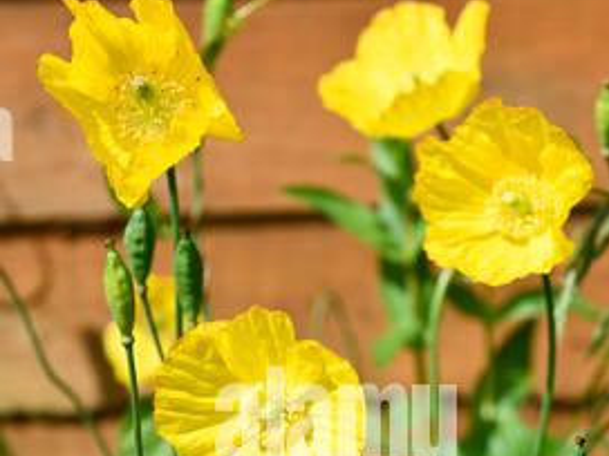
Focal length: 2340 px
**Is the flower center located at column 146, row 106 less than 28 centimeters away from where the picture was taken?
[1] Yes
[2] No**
2

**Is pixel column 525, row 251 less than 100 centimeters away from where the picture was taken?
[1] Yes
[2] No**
1

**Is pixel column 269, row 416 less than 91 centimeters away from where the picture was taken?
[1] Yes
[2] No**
1

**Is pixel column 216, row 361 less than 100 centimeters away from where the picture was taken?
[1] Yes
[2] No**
1

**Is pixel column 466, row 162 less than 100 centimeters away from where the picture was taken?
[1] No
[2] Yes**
2

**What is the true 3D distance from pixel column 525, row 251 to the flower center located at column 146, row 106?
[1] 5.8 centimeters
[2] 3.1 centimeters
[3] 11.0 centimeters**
3

